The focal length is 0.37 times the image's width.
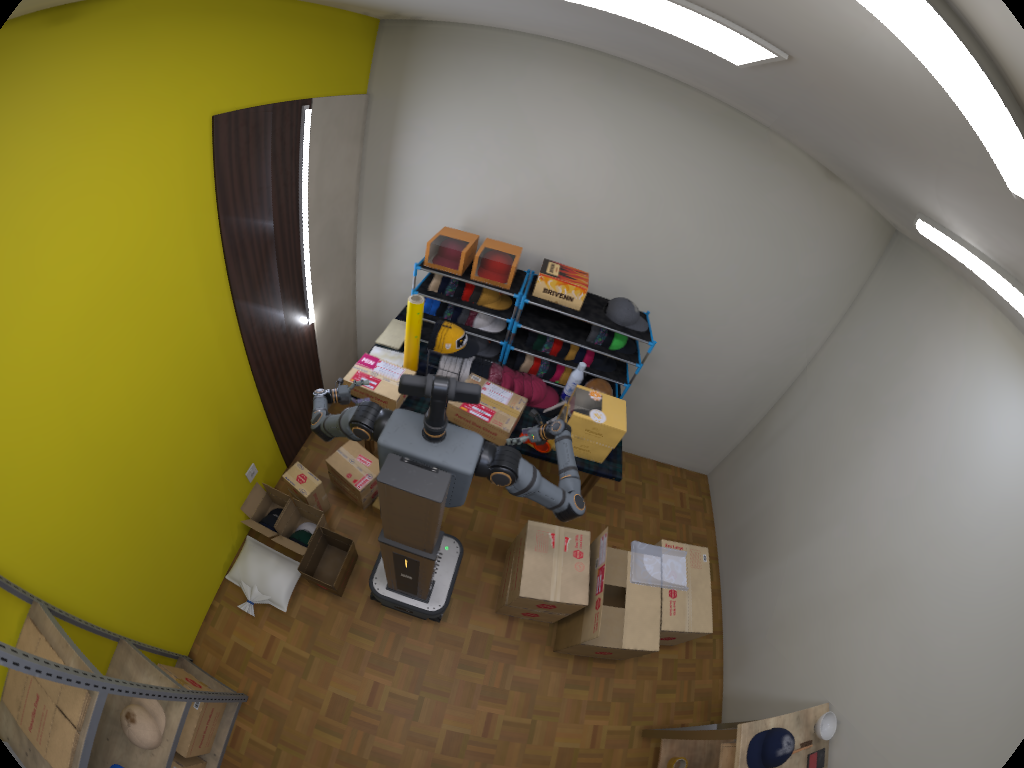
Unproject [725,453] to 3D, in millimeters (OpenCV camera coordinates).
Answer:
(1775, 578, 2741)

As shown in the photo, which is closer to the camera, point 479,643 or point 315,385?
point 479,643

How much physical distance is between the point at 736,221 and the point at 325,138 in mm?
2119

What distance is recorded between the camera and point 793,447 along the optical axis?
1.989 metres

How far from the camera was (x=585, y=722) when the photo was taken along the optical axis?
1.427 m

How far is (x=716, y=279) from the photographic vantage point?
1862mm

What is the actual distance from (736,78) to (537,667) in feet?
9.043

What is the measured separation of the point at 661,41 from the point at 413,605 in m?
2.469

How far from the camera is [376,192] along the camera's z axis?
1.901 m

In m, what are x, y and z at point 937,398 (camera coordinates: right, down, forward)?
(2.011, 0.069, 0.940)

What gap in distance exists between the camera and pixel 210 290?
3.571ft

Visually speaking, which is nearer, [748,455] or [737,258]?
[737,258]

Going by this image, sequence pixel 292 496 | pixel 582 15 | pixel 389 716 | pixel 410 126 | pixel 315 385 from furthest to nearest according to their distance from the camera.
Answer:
pixel 315 385
pixel 292 496
pixel 410 126
pixel 389 716
pixel 582 15

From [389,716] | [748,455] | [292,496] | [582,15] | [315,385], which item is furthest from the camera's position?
[748,455]

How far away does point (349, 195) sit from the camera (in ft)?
5.983

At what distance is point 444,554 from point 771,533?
6.747 ft

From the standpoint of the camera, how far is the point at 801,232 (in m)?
1.530

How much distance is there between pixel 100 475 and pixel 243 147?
125.6 cm

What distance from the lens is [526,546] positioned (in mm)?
1673

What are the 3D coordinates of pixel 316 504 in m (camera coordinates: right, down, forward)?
(-1.105, 0.681, 1.850)

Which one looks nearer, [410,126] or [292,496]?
[410,126]

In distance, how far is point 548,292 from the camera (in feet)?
5.977

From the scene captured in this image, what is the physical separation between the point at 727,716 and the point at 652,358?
2.472m
